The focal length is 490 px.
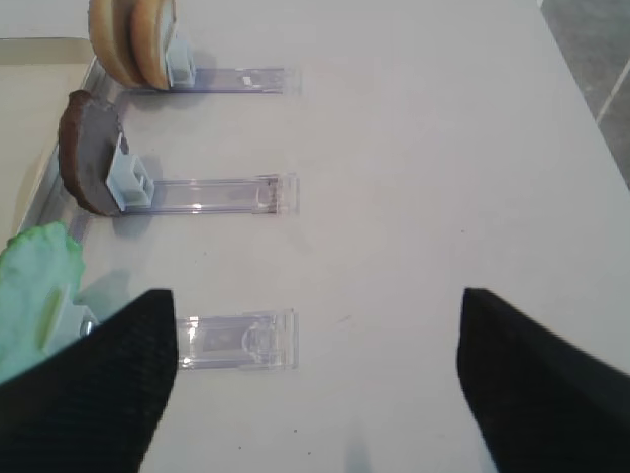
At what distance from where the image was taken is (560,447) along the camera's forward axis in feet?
0.253

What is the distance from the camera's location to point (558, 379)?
78mm

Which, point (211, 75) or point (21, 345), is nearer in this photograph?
point (21, 345)

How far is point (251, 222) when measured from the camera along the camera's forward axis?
1.279ft

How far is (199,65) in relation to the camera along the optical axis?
50.4 cm

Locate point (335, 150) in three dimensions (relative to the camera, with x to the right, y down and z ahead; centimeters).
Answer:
(1.8, -7.7, 43.4)

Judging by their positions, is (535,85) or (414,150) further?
(535,85)

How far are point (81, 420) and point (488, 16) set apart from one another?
0.592 metres

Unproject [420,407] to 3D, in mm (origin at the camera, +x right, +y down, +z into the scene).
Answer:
(65, 105, 307)

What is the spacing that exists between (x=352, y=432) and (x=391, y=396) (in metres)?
0.032

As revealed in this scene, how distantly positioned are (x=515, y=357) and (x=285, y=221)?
0.306 meters

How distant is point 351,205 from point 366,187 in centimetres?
2.4

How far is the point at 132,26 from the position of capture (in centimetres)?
41.5

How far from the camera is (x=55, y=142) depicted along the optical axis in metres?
0.437

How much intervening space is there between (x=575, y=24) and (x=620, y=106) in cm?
48.5

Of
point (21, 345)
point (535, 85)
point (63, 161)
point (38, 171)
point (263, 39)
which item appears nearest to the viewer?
point (21, 345)

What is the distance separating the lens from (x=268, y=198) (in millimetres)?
404

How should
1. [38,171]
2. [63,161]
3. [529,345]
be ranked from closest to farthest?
[529,345] → [63,161] → [38,171]

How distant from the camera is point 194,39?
530mm

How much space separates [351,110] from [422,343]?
23.4cm

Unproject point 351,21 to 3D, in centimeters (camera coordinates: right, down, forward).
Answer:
(4.1, -24.0, 54.6)

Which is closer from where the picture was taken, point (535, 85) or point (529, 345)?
point (529, 345)

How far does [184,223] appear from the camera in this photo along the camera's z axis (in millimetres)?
390
